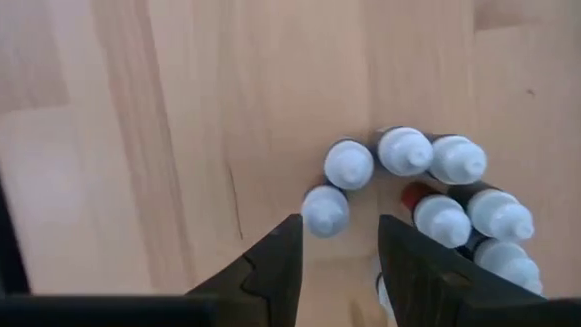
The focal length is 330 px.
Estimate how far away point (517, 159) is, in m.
0.144
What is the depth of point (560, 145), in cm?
14.2
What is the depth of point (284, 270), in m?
0.075
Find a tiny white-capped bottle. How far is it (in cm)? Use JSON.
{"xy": [349, 165], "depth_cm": 11.1}
